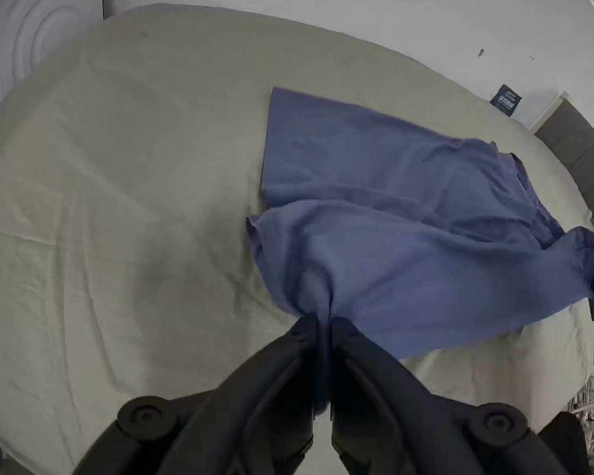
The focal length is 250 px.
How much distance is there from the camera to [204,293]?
0.183 meters

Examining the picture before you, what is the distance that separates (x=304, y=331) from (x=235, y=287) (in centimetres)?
10.6

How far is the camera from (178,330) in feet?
0.542

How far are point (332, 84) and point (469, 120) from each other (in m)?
0.441

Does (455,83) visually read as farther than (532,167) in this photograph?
Yes

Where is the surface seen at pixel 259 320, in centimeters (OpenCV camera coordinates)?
(-3.0, 6.4, 18.3)

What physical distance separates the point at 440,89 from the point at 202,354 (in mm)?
858

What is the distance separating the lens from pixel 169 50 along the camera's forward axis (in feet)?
1.124

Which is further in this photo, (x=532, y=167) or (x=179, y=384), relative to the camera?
(x=532, y=167)

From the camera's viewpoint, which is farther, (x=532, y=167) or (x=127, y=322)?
(x=532, y=167)

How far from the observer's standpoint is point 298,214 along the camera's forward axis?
0.179 m

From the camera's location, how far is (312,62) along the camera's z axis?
42.0 cm

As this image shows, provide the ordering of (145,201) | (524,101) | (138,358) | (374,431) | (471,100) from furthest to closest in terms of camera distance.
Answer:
(524,101), (471,100), (145,201), (138,358), (374,431)

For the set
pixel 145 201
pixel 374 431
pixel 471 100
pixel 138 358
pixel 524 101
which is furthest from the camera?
pixel 524 101

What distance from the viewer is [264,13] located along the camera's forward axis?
64.7cm

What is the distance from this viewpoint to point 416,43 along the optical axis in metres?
0.681

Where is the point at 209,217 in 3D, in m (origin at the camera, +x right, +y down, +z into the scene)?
(-0.079, -0.017, 0.212)

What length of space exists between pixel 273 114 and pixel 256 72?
13.4cm

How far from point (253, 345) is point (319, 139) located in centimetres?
24.3

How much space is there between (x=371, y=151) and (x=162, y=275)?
0.897ft

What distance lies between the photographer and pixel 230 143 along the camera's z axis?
256mm

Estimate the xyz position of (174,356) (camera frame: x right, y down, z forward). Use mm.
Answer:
(-92, 88, 156)

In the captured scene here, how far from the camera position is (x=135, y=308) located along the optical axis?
163 millimetres
